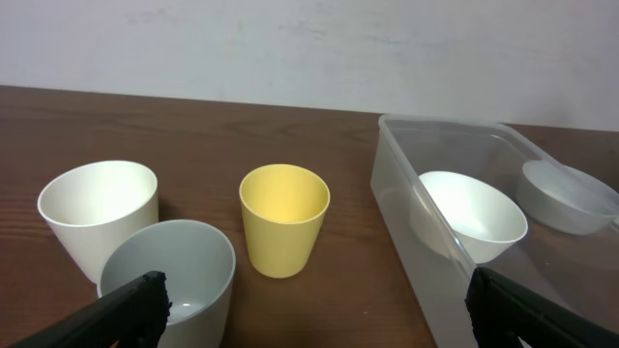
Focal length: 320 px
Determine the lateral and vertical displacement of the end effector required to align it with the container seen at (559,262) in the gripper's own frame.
right by 25.9 centimeters and down by 15.3 centimeters
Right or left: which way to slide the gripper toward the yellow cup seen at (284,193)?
left
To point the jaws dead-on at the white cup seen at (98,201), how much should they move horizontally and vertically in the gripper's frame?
left by 18.2 centimeters and down by 6.5 centimeters
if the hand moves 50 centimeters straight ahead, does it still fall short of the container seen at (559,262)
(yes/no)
no
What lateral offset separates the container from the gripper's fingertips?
right by 25.9 centimeters
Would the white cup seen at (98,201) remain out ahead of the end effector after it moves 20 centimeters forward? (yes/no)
no
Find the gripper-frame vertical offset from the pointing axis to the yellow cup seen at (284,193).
down by 7.7 centimeters
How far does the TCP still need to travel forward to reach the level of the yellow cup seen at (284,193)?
~19.2 centimeters
